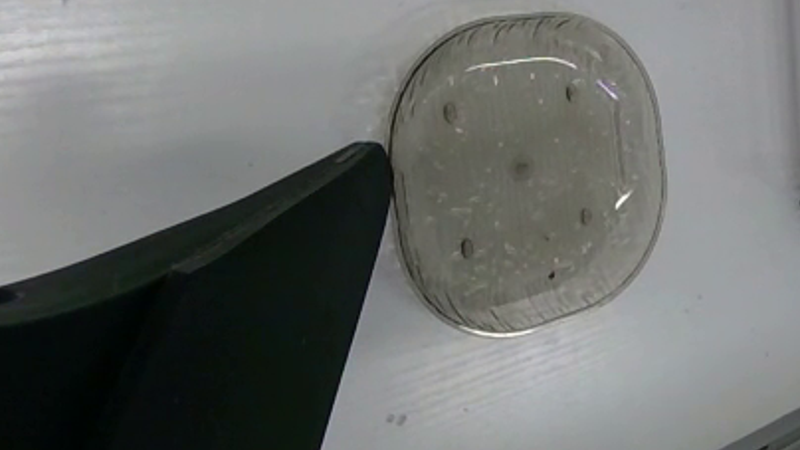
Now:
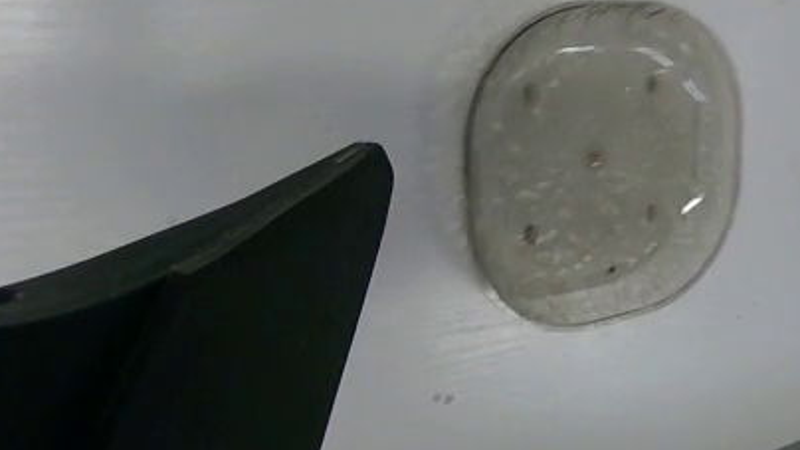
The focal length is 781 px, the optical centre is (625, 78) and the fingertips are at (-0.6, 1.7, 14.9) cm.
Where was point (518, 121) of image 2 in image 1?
[440, 140]
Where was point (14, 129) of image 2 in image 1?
out of view
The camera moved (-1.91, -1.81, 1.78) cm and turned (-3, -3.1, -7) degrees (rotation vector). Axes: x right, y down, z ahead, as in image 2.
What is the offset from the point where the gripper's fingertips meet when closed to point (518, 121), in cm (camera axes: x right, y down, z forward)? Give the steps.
Same point in image 1: (440, 140)
Lens distortion: small
With the camera's turn undone = (440, 140) rotated by (3, 3.1, 7) degrees = (481, 78)
Parallax in y = 78 − 121 = -43 px
Pixels from centre = 78 − 78 = 0 px
Depth = (focal length × move down − pixels from centre × move ahead) / parallax = (781 × (-1.81) − 0 × 1.78) / (-43) = (-1413.61 − 0) / (-43) = -1413.61 / (-43) = 32.9 cm
Right of the camera = (x − centre x) × depth / focal length = (518 − 625) × 32.9 / 781 = -4.5 cm
Down from the camera = (y − centre y) × depth / focal length = (121 − 78) × 32.9 / 781 = 1.8 cm
Offset = (right, down, depth) − fingertips = (-4.5, 1.8, 32.9) − (-0.6, 1.7, 14.9) = (-3.9, 0.1, 18.0) cm
If I closed now, would that point be between the fingertips? no
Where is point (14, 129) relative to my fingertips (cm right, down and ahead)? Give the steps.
Same point in image 1: out of view, so can't triangulate
Depth ≈ 23.8 cm
Right of the camera ≈ -18.9 cm
Down from the camera ≈ 1.6 cm
Offset = (right, down, depth) − fingertips = (-18.9, 1.6, 23.8) − (-0.6, 1.7, 14.9) = (-18.3, -0.1, 8.9) cm
If I closed now, would that point be between the fingertips? no
